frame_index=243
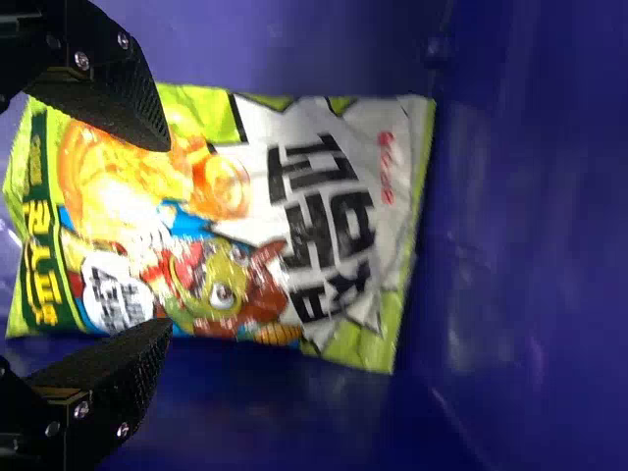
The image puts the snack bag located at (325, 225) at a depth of 21.3 centimetres.
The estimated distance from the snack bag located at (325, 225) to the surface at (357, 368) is 9.6 centimetres.
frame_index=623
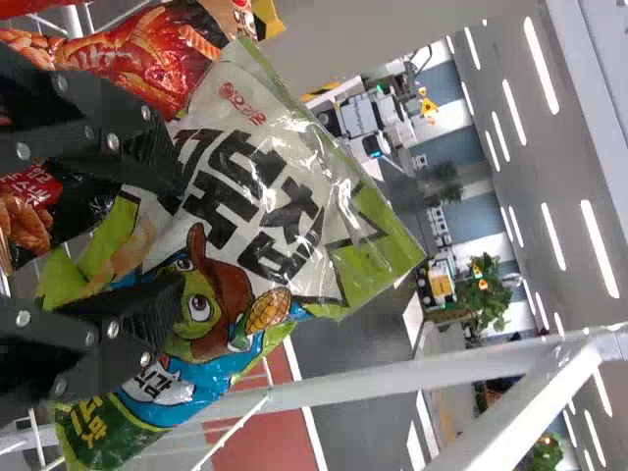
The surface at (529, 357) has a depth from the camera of 23.0 centimetres.
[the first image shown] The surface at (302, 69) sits 24.0 centimetres from the camera.
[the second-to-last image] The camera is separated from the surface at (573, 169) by 13.9 centimetres.
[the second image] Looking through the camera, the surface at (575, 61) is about 21.3 centimetres away.
